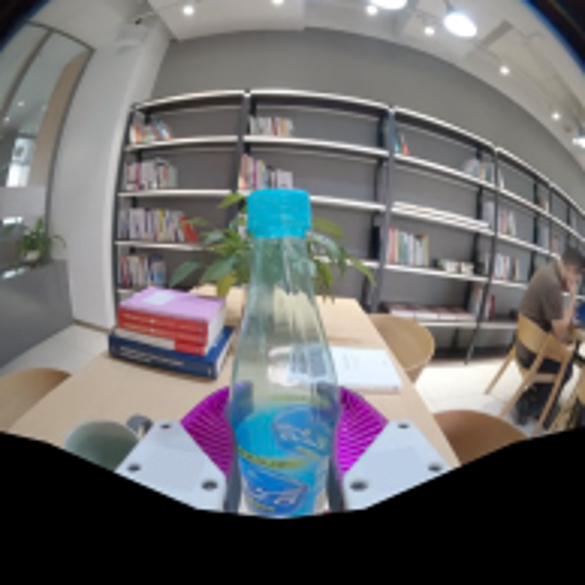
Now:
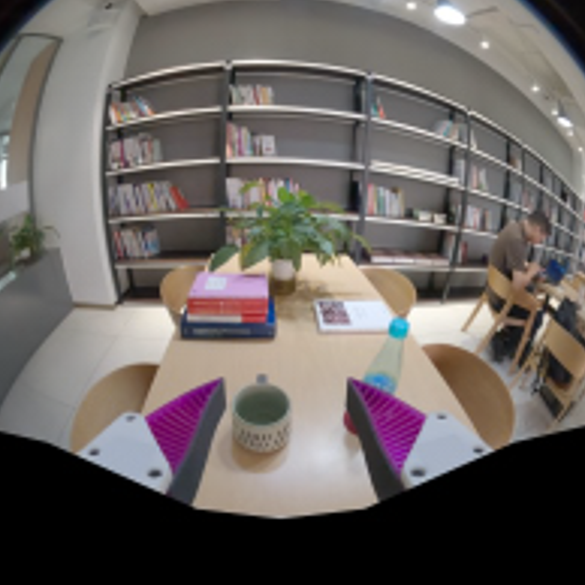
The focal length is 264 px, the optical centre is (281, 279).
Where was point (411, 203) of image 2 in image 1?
[437, 252]
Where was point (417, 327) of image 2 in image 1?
[433, 389]
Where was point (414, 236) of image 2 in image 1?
[439, 289]
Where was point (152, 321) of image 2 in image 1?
hidden
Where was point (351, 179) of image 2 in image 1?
[372, 224]
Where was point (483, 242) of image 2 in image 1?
[513, 295]
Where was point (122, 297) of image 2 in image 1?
hidden
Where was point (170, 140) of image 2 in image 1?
[186, 168]
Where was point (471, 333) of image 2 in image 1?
[496, 395]
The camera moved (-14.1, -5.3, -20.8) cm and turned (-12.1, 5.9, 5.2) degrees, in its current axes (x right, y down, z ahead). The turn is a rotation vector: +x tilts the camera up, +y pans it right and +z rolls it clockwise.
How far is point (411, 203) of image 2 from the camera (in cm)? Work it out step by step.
Same point in image 1: (437, 252)
Lens distortion: too large to triangulate
Depth by eye ≈ 227.0 cm
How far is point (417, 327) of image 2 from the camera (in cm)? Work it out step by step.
Same point in image 1: (433, 389)
Lens distortion: too large to triangulate
Depth by eye ≈ 204.5 cm
